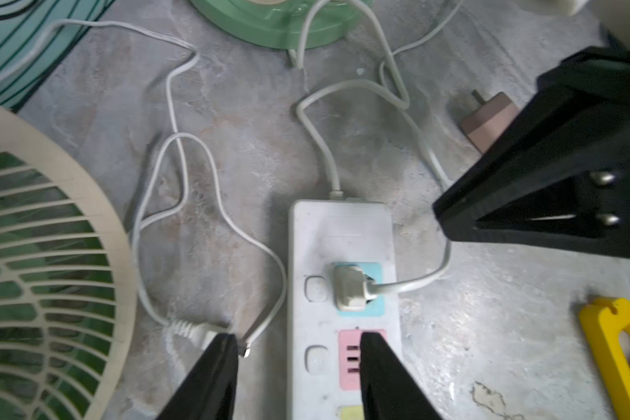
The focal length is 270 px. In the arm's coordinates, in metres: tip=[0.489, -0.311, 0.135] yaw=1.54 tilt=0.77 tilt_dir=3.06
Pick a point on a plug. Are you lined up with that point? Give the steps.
Plug: pixel (352, 296)
Where the gripper would land if lowered straight down: (291, 314)
Error right in the picture ≈ 0.042 m
Error up in the picture ≈ 0.010 m
Picture right, in the arm's axes = (cos(yaw), sin(yaw)) = (cos(1.54), sin(1.54)) = (0.031, 1.000)
Picture up, in the arm's axes = (-sin(yaw), cos(yaw)) = (-1.000, 0.031)
Move = error right × picture right + error up × picture up = 0.042 × (0.031, 1.000) + 0.010 × (-1.000, 0.031) = (-0.009, 0.042) m
Goal = tip + move = (0.489, -0.311) + (-0.009, 0.042) = (0.480, -0.269) m
Length of the move = √((-0.009)² + 0.042²) = 0.043 m
Lined up (within 0.02 m)? 0.043 ≥ 0.02, so no
